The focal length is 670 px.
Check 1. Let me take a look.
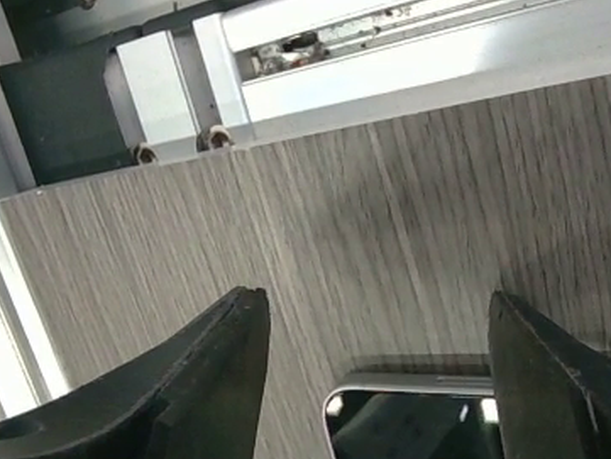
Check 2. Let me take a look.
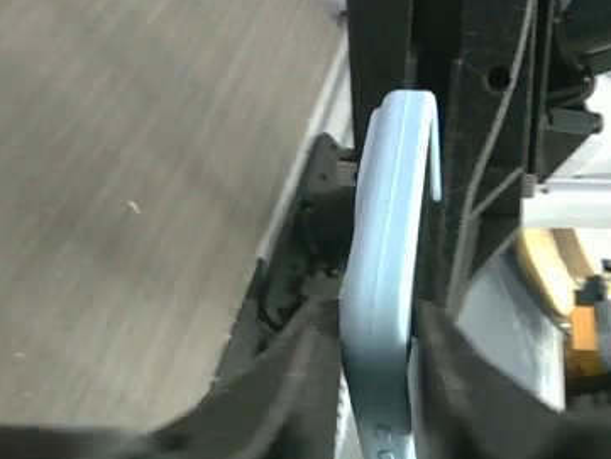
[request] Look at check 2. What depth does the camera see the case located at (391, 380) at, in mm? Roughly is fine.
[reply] Depth: 122 millimetres.
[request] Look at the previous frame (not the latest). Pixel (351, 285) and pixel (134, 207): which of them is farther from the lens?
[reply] My answer is pixel (134, 207).
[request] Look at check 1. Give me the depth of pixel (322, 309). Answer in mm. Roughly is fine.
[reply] Around 173 millimetres.
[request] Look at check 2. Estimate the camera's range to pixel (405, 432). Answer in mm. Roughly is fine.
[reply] It's 130 millimetres away.
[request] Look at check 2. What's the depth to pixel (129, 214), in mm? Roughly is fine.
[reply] That's 398 millimetres.
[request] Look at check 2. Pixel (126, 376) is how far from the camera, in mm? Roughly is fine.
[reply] About 365 millimetres from the camera.
